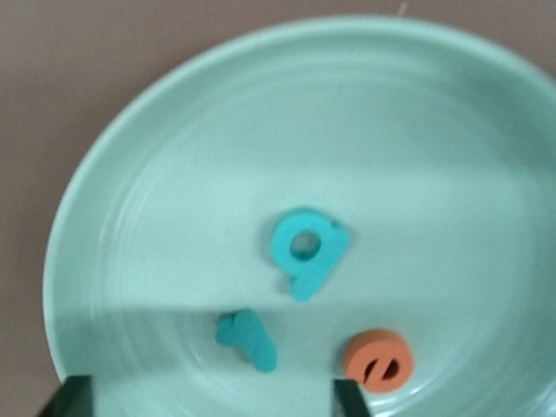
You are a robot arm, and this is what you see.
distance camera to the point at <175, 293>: 0.198 meters
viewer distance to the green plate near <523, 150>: 0.178 meters
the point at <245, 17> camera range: 0.170 meters
